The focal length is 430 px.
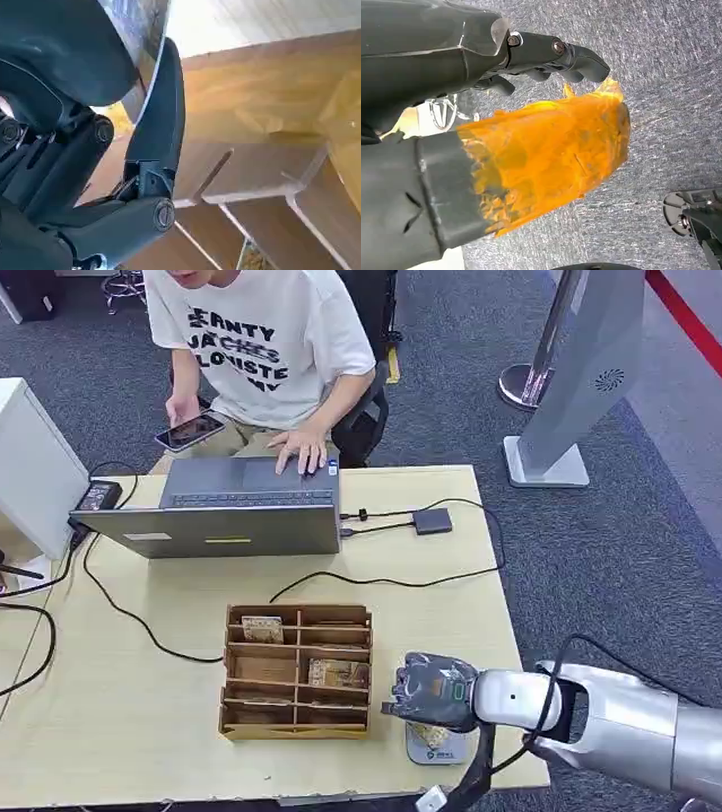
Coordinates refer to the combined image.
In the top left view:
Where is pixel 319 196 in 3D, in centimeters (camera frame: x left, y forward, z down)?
(-4.3, 13.9, 1.9)

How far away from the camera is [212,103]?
0.190 meters

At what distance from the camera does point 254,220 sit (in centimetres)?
15.4

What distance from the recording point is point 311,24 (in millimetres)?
180

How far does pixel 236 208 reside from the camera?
14.8 centimetres

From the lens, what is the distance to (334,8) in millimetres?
168

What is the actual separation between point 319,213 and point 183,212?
1.93 inches

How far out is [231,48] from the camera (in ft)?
0.730

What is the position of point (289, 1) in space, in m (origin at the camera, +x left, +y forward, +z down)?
(-0.044, 0.178, -0.055)

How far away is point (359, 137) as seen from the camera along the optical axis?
148mm

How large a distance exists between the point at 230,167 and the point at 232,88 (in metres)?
0.052

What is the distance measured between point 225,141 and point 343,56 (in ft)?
0.173

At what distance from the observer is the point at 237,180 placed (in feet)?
0.466
